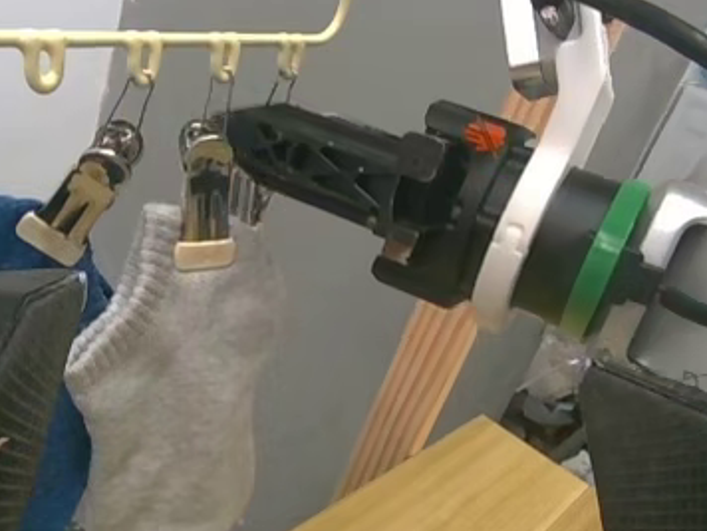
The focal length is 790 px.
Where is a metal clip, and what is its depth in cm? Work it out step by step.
Pixel: (58, 227)
Edges: (42, 252), (129, 121)
Span in pixels = sqrt((129 - 42)^2 + (252 - 121)^2) = 157 px
Actual span ≈ 4.6 cm
Distance = focal length * actual span / span in pixels = 790 * 4.6 / 157 = 23.1 cm
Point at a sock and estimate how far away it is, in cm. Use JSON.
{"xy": [163, 370], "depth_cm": 27.3}
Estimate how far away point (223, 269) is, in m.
0.263
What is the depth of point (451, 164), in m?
0.228
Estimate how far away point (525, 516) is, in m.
0.543
